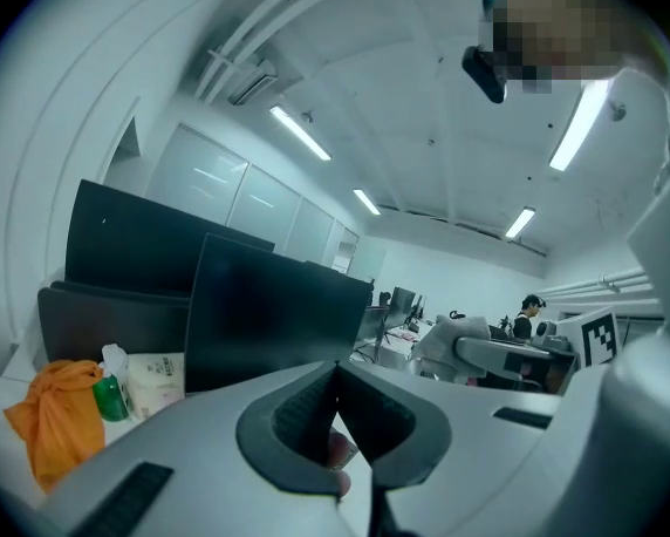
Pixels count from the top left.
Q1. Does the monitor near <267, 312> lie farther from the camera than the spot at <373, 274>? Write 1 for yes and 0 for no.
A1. 0

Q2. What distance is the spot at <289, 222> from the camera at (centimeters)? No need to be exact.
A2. 332cm.

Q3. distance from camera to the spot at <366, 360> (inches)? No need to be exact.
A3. 37in.

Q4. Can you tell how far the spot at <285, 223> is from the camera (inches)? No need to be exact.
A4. 128in.

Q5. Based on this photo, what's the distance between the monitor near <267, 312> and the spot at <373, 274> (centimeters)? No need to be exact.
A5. 493cm.

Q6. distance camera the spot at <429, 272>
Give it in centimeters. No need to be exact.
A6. 441cm.

